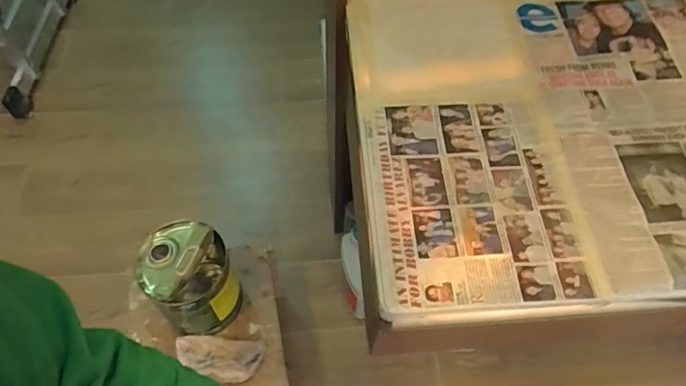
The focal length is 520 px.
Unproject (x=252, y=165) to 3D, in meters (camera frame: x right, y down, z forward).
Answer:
(-0.302, -0.093, 1.742)

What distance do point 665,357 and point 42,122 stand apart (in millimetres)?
1995

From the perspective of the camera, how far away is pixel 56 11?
1816 mm

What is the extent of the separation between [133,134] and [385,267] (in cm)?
133.4

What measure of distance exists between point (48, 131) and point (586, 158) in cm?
162.5

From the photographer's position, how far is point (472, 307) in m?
0.610

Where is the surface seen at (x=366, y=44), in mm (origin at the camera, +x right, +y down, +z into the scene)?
(41, -254, 891)

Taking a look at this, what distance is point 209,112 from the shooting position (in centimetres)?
177.9

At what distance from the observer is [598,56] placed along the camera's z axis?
81.6 centimetres

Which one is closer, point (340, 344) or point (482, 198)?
point (482, 198)

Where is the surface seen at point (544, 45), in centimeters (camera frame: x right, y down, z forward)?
(31.7, -23.2, 82.0)

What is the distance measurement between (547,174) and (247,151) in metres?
1.240

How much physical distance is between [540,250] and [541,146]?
0.532 feet

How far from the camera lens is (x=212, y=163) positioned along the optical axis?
5.641ft

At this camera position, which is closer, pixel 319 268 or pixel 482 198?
pixel 482 198

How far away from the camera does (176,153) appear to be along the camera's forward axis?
1.697 meters

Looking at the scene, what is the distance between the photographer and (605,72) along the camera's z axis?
0.799 meters

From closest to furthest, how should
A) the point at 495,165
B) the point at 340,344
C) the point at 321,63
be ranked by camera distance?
1. the point at 495,165
2. the point at 340,344
3. the point at 321,63

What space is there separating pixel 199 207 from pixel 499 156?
3.798 ft

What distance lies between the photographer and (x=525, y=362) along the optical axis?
132.6 centimetres

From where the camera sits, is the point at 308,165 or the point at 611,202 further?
the point at 308,165

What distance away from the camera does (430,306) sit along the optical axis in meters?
0.606

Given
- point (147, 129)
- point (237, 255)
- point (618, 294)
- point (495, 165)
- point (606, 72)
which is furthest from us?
point (147, 129)
